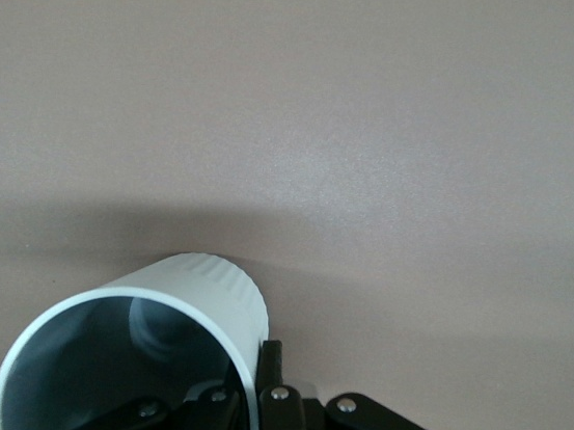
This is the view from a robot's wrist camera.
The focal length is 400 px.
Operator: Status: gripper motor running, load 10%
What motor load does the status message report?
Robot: The status message reports a motor load of 10%.
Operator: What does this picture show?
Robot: A pale, hollow, cup-like object with a ridged base lies on its side on a plain greyish-beige surface, with black gripper parts at the bottom edge.
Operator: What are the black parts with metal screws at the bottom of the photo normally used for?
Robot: Gripping and holding objects
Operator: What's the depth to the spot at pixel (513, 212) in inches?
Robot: 8.8 in.
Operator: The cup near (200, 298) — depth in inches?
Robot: 5.4 in.
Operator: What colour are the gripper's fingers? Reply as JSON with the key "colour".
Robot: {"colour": "black"}
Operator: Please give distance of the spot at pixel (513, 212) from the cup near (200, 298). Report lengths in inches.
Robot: 7.1 in.
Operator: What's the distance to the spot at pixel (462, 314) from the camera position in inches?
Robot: 8.8 in.
